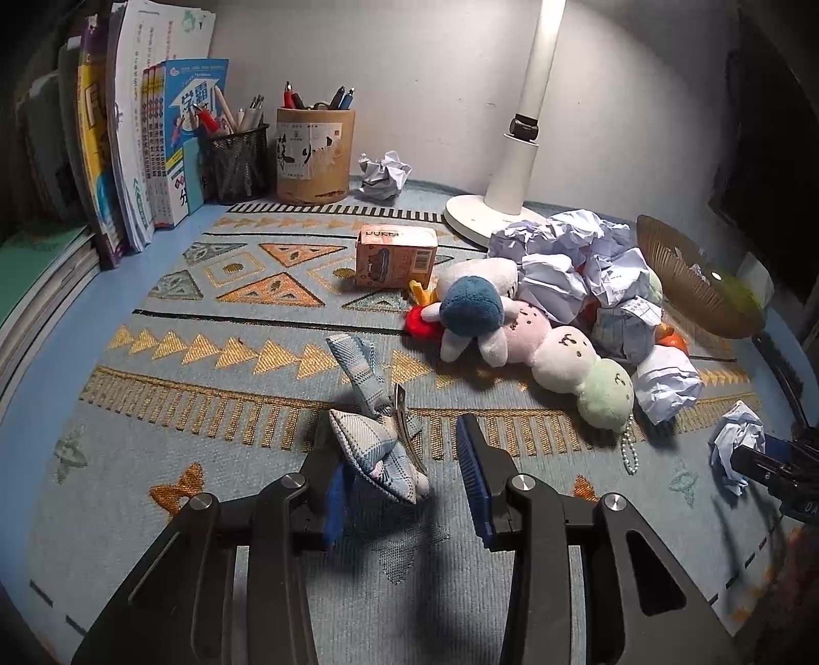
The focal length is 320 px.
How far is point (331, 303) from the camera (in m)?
0.22
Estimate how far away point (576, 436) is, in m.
0.17
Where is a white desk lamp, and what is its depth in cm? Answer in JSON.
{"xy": [473, 216], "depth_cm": 33.8}
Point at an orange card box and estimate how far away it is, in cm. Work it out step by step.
Position in the image: (393, 255)
Edges: (356, 255), (434, 257)
Span in pixels = √((434 − 356)² + (257 − 255)²) = 78 px
Physical span ≈ 5.7 cm
Distance from the camera = focal length × physical span / span in pixels = 320 × 5.7 / 78 = 23.4 cm
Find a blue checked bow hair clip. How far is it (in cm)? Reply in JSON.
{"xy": [373, 448], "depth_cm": 9.4}
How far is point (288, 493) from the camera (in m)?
0.07
